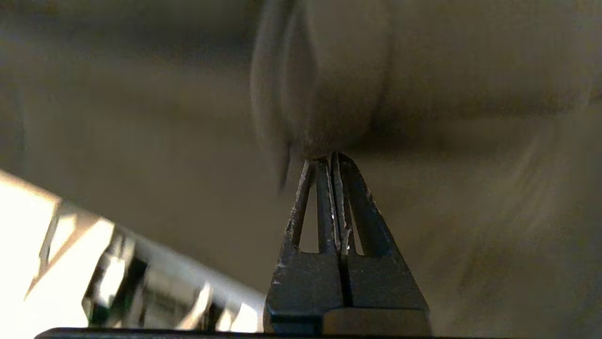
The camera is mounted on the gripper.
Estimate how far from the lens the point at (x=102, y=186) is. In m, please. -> About 0.239m.
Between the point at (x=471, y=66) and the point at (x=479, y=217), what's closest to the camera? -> The point at (x=471, y=66).
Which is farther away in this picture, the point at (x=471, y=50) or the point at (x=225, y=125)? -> The point at (x=225, y=125).
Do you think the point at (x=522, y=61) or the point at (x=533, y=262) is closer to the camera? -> The point at (x=522, y=61).
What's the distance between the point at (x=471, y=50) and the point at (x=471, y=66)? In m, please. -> About 0.010m.
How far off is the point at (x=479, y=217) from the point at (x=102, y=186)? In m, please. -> About 0.283m.
